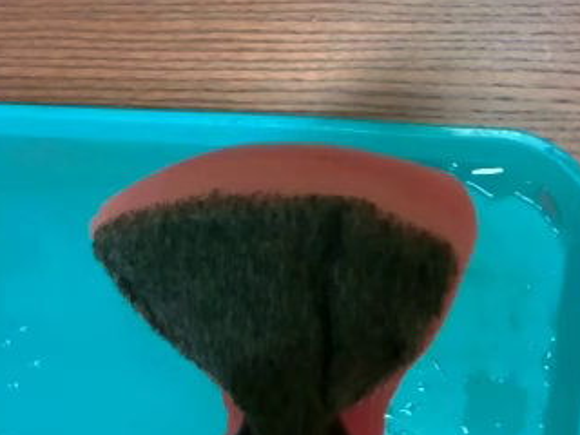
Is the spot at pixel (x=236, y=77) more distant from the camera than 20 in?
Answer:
no
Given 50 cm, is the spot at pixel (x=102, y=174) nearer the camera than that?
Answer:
yes
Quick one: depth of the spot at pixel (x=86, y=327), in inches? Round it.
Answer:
12
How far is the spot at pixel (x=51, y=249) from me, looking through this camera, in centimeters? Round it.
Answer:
29
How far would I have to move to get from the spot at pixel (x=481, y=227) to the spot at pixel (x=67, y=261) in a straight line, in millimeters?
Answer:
197
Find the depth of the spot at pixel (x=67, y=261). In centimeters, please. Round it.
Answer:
29
